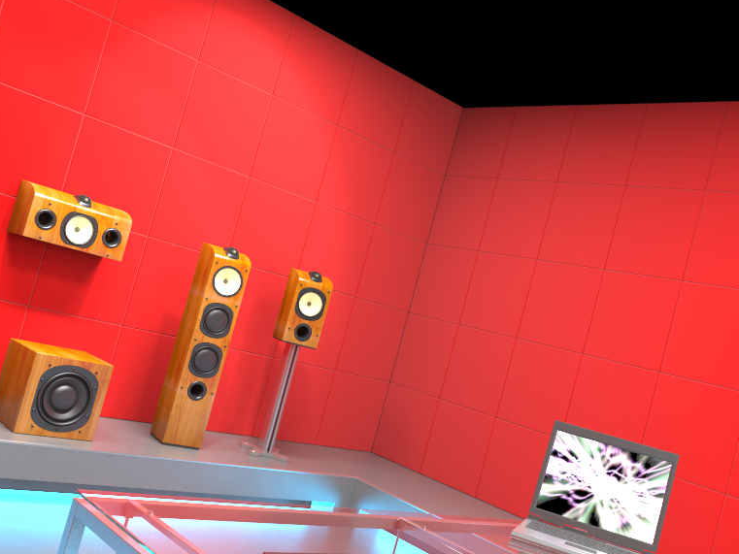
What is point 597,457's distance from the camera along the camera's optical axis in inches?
89.7

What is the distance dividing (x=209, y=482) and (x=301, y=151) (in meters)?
2.08

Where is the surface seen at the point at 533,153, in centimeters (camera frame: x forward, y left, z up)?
(548, -105, 79)

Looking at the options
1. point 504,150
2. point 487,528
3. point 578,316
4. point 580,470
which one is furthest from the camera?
point 504,150

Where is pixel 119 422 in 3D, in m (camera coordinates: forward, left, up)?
(4.66, 1.33, -0.78)

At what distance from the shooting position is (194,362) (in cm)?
440

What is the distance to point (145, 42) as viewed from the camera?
4.57 metres

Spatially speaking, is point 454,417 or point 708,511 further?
point 454,417

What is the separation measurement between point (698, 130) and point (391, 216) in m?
2.05

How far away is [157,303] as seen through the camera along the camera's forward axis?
480cm

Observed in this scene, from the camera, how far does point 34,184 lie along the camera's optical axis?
13.7 ft

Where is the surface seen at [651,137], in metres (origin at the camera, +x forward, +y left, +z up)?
(4.85, -1.61, 0.80)

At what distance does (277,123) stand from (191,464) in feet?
6.81

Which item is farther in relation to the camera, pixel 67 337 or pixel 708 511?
pixel 67 337

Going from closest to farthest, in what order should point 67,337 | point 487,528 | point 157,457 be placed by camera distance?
point 487,528, point 157,457, point 67,337

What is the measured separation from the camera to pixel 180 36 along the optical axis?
4691 mm

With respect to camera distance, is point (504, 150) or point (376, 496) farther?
point (504, 150)

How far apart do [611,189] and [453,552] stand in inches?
142

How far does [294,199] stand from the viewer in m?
5.28

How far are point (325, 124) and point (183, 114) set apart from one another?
3.13ft

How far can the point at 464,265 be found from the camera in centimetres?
570

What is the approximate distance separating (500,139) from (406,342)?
1.52 m

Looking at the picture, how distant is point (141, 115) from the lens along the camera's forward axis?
15.1ft
